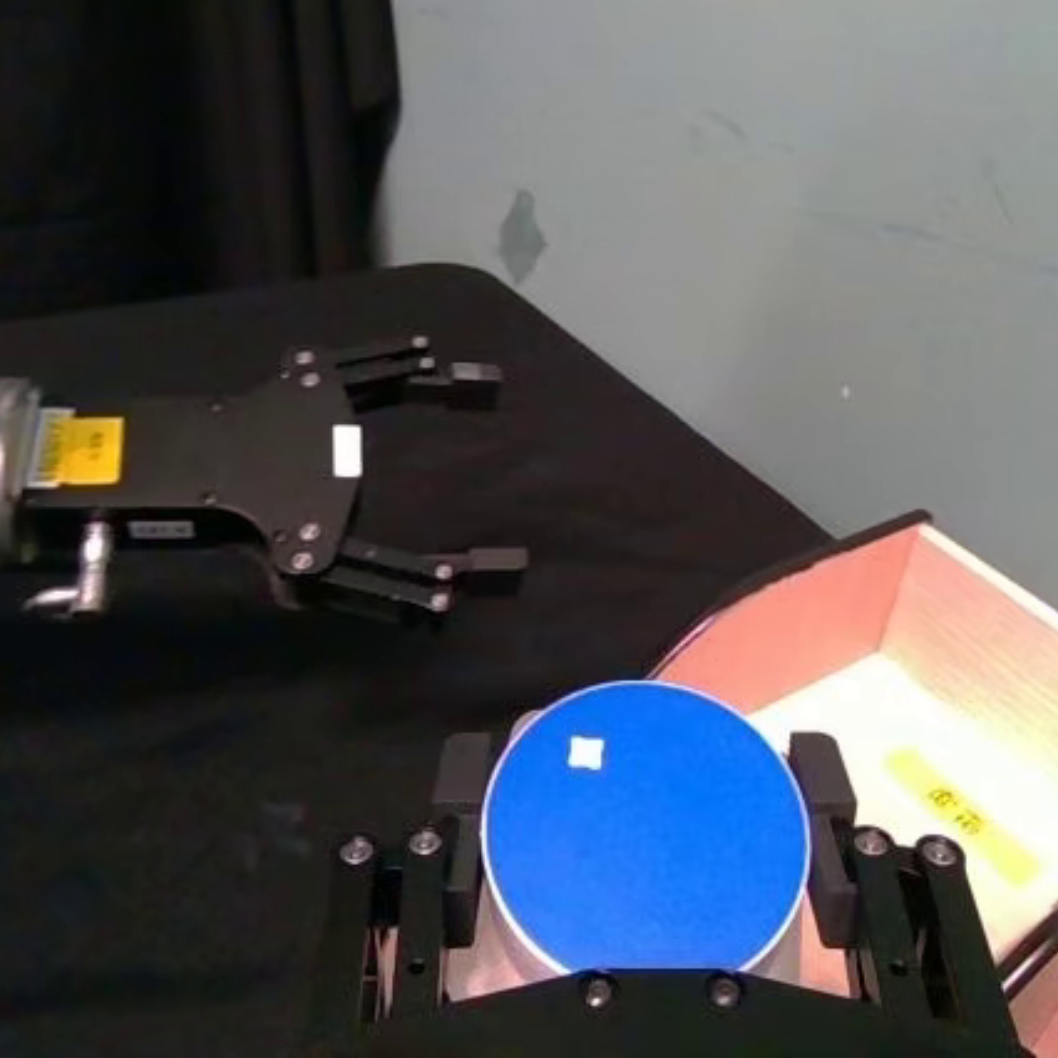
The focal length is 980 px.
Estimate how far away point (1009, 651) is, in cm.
28.8
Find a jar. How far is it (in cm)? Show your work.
Location: (646, 823)
Edge pixels: (482, 828), (808, 823)
Size in the image = sqrt((808 - 482)^2 + (828 - 823)^2) = 326 px
True size ≈ 4.6 cm
Distance from the camera = focal length * true size / size in the image = 980 * 4.6 / 326 = 13.8 cm
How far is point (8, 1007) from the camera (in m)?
0.293
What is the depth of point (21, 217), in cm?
86.3
